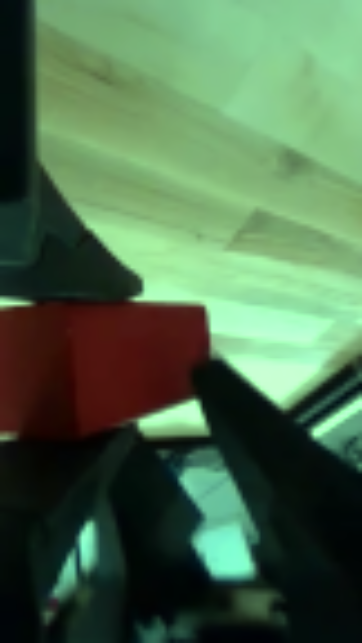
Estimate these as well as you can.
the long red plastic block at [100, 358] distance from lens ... 0.098 metres
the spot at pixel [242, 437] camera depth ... 0.105 metres
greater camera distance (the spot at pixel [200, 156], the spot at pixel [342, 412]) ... the spot at pixel [342, 412]
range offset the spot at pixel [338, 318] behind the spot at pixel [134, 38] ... 0.255 metres
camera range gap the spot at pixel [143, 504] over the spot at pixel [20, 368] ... 0.047 metres
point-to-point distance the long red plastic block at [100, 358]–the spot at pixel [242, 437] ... 0.041 metres
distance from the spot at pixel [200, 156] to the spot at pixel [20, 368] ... 0.178 metres
